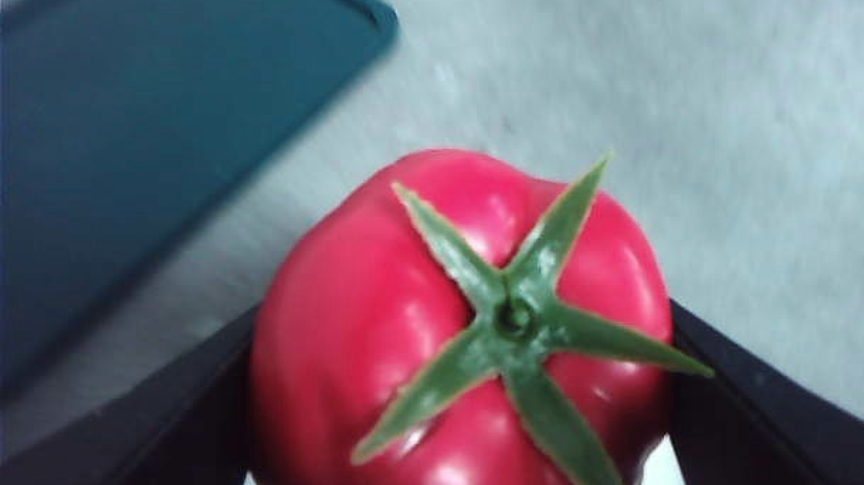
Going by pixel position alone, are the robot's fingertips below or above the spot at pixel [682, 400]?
Above.
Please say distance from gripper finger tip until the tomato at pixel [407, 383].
4.3 cm.
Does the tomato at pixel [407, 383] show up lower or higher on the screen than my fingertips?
Lower.
